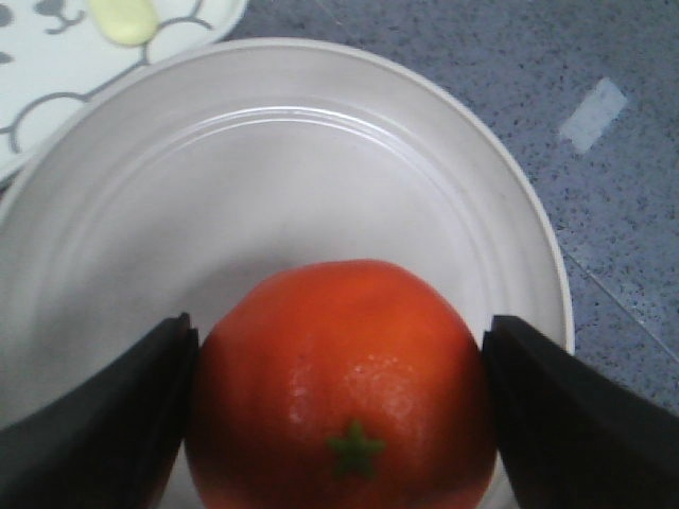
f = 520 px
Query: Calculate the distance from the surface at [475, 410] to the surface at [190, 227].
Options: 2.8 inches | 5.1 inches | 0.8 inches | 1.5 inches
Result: 5.1 inches
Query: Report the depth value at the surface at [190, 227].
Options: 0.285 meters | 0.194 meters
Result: 0.194 meters
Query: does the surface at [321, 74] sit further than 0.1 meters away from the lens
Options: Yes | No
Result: Yes
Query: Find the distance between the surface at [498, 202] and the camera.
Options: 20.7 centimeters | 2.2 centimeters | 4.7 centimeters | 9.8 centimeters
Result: 20.7 centimeters
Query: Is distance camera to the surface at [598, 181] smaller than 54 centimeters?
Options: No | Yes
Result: Yes
